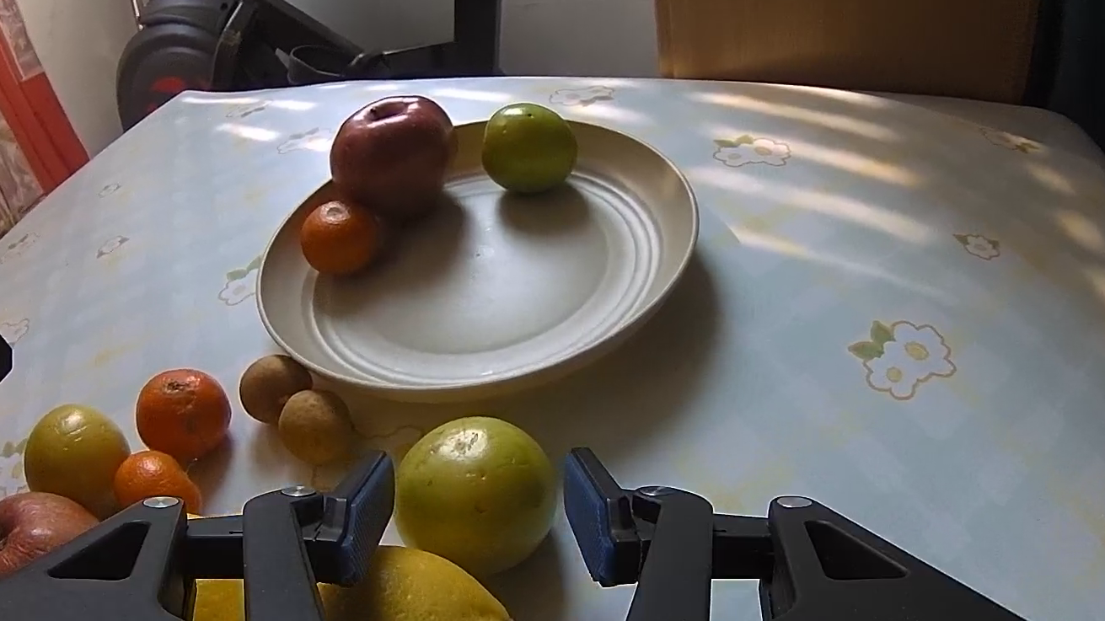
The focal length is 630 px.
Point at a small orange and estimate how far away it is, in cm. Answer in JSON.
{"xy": [341, 237], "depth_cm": 28.3}
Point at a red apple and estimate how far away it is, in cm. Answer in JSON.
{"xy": [29, 538], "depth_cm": 15.2}
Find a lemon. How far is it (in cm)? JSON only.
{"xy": [415, 595], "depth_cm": 12.1}
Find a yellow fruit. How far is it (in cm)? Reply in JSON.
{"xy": [76, 456], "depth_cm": 20.1}
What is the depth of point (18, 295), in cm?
37.9
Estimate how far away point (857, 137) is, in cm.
32.3
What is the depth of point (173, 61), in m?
0.975
